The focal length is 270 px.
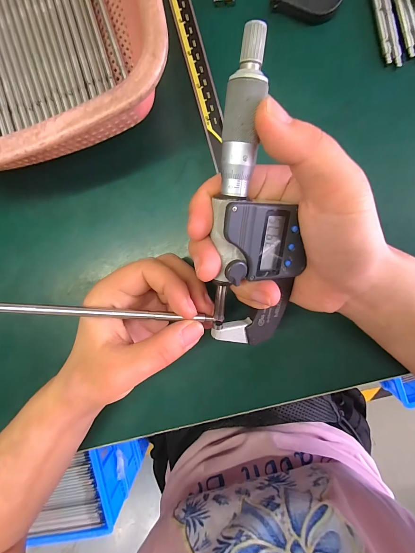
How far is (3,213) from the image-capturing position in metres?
0.234

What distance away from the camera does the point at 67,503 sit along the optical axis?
683 millimetres

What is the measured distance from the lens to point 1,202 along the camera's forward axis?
235mm

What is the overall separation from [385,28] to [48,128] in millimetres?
241

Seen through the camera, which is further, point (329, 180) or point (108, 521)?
point (108, 521)

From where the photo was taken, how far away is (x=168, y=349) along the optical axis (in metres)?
0.153

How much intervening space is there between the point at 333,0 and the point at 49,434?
0.359 meters

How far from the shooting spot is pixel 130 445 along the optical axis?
2.766ft

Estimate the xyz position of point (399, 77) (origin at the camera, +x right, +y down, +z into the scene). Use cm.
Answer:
(14.2, -14.8, 20.1)

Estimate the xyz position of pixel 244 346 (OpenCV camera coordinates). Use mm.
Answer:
(31, 59, 228)

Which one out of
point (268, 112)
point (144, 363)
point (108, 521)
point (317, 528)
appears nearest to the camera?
point (268, 112)

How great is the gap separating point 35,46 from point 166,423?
323mm

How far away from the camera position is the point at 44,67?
0.693 feet

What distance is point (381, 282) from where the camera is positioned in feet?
0.465

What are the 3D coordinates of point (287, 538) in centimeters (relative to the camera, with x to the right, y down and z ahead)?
(5.3, 17.3, 17.9)

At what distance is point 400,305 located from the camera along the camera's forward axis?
14.9cm

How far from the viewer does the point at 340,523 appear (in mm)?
177

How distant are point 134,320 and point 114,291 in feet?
0.122

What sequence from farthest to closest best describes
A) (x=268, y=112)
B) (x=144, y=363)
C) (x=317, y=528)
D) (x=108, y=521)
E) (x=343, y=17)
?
1. (x=108, y=521)
2. (x=343, y=17)
3. (x=317, y=528)
4. (x=144, y=363)
5. (x=268, y=112)

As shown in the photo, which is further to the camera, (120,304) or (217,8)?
(217,8)

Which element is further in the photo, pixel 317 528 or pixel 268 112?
pixel 317 528

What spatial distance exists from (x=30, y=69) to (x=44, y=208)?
10.6 centimetres

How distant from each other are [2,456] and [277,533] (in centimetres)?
19.5
